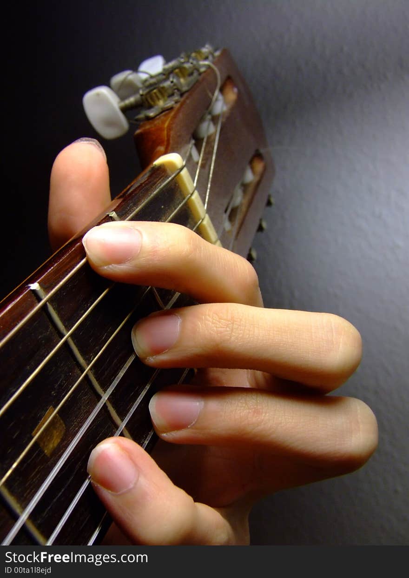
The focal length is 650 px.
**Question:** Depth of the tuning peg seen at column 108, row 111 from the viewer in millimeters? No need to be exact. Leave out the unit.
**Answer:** 268

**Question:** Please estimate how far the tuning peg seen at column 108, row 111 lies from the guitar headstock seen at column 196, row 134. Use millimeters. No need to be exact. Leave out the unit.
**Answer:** 38

